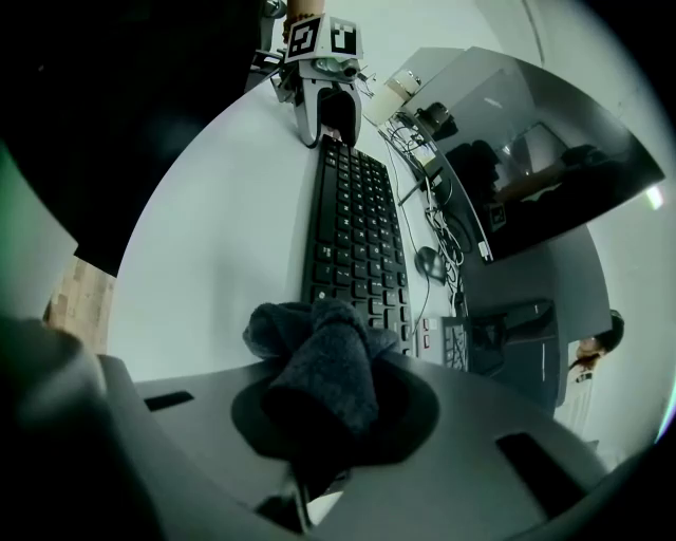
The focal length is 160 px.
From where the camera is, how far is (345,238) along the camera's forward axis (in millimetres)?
157

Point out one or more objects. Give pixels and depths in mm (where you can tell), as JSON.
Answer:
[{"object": "bunched cloth", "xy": [322, 364]}, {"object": "keyboard", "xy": [353, 227], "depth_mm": 170}]

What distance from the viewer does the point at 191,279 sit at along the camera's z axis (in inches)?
3.55

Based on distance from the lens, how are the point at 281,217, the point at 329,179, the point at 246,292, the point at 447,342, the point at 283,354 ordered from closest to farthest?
the point at 283,354 → the point at 246,292 → the point at 281,217 → the point at 329,179 → the point at 447,342

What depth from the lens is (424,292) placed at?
0.828 feet

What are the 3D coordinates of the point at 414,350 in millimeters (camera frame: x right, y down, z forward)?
(106, 115, 196)

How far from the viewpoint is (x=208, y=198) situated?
0.361 ft

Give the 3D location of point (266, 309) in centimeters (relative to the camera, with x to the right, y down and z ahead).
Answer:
(-4.3, 2.4, 8.9)

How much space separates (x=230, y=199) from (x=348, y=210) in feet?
0.389

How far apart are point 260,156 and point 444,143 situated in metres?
2.336

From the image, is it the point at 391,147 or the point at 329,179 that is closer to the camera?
the point at 329,179

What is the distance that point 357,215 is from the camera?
17.8cm

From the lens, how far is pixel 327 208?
0.159 meters

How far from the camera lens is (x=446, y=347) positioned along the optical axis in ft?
0.769

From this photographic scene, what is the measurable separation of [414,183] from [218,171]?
467 millimetres

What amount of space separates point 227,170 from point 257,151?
0.048 metres

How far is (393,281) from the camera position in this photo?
0.170 m

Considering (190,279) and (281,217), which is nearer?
(190,279)
